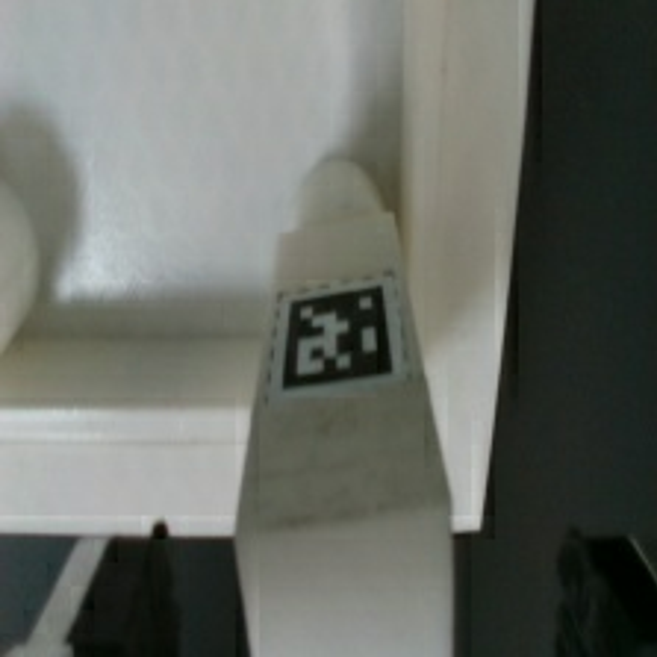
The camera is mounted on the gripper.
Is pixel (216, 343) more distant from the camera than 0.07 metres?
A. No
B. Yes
B
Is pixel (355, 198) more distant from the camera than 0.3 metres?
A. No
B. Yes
A
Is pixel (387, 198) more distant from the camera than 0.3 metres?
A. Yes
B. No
B
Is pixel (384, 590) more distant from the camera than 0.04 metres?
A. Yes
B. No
A
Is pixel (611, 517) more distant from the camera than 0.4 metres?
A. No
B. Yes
A
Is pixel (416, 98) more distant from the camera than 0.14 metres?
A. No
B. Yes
A
